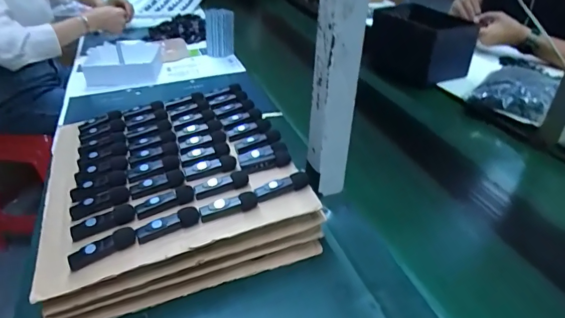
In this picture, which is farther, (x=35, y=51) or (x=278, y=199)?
(x=35, y=51)

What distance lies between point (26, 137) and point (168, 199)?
1.028 metres

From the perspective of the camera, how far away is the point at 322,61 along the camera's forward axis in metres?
0.444

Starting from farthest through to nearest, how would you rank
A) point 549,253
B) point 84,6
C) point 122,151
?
point 84,6 > point 549,253 > point 122,151

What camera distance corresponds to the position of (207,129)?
55.5cm

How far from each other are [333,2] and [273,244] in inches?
10.47

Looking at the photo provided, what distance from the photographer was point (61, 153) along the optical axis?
2.104ft

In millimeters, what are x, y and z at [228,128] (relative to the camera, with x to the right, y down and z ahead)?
(-78, -44, 565)

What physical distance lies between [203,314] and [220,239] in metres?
0.078

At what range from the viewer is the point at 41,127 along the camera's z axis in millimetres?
1186

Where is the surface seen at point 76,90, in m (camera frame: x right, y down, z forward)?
(-0.477, -0.159, 0.908)

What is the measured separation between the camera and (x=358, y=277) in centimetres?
43.4

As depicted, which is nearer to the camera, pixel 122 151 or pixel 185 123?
pixel 122 151

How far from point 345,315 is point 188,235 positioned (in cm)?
17.9

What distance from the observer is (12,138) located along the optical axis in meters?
1.228

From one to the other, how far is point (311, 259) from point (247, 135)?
19.1 centimetres

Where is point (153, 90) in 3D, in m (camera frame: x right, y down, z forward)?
(-0.291, -0.154, 0.884)

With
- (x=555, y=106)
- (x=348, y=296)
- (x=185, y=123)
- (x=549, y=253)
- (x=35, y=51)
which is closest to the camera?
(x=348, y=296)

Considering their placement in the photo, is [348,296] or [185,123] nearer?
[348,296]

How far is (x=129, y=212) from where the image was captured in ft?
1.402

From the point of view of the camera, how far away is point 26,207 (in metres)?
1.616

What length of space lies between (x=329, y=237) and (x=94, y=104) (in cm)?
66.2

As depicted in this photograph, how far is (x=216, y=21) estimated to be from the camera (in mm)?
927
